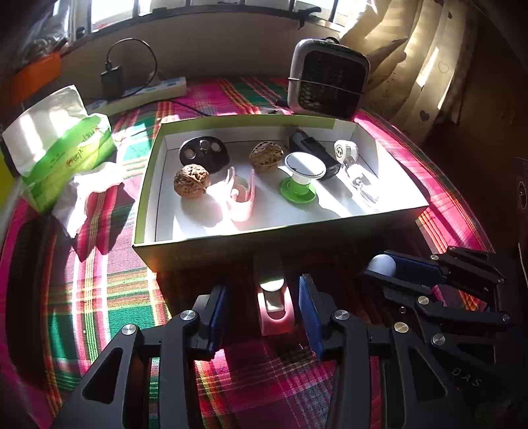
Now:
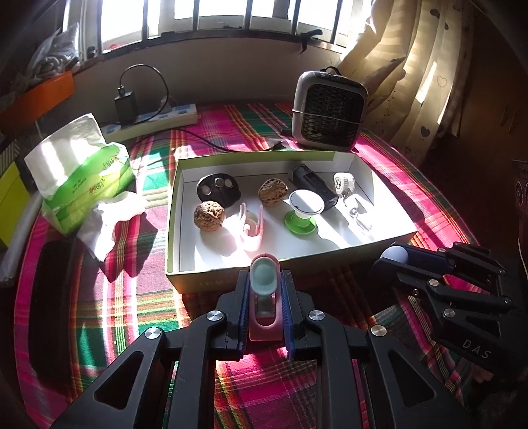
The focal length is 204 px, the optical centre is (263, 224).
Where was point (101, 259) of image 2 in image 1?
[73, 236]
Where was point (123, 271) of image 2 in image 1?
[94, 248]
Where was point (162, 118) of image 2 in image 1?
[149, 91]
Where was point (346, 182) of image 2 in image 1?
[349, 150]
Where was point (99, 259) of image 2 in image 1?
[71, 236]
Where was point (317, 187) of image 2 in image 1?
[316, 153]
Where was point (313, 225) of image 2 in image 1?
[312, 193]
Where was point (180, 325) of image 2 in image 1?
[154, 312]
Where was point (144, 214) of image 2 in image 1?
[122, 184]
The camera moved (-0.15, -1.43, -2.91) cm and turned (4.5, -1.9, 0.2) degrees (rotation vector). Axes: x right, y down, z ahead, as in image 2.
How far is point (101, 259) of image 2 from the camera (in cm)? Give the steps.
Same point in image 1: (73, 236)
Lens distortion: too large to triangulate
Depth ≈ 14.7 cm
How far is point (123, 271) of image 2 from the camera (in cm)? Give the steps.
Same point in image 1: (94, 248)
Lens distortion: too large to triangulate
Depth ≈ 15.5 cm
